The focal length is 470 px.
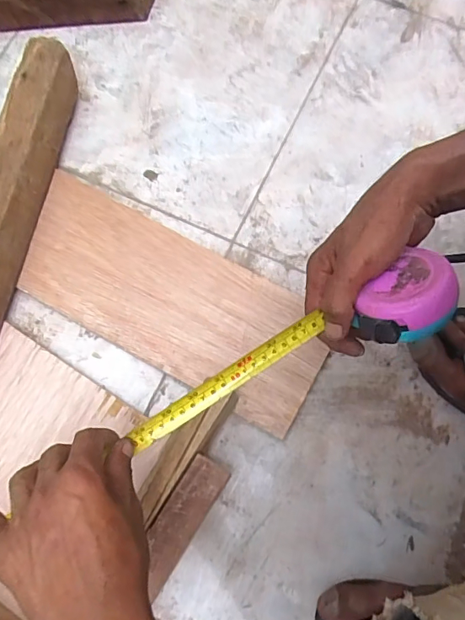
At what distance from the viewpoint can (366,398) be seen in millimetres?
512

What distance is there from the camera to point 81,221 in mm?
561

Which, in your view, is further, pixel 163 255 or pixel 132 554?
pixel 163 255

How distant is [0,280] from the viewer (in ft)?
1.654

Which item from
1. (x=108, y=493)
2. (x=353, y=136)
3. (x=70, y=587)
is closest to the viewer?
(x=70, y=587)

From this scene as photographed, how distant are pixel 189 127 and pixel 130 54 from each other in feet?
0.422

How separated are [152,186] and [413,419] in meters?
0.406

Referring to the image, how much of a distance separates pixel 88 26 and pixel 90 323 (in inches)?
15.41

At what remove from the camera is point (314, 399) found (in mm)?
507

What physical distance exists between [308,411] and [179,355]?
0.154 meters

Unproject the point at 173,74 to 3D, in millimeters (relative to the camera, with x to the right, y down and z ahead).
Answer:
(-74, -295, 619)

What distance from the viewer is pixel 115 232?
557mm

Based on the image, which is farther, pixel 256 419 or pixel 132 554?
pixel 256 419

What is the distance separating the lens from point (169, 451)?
0.436 metres

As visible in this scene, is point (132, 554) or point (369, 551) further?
point (369, 551)

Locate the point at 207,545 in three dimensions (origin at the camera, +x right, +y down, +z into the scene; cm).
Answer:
(-2.6, 24.3, 46.7)

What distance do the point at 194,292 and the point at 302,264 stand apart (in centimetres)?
13.1

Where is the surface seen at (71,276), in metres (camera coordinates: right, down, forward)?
(-0.183, -0.035, 0.540)

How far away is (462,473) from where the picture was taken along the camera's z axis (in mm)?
477

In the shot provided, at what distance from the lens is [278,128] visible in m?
0.601

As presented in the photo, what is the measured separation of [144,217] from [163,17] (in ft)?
0.915

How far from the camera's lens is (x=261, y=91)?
61.4 centimetres

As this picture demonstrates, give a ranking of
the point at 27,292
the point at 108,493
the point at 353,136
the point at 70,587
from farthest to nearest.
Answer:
the point at 353,136, the point at 27,292, the point at 108,493, the point at 70,587
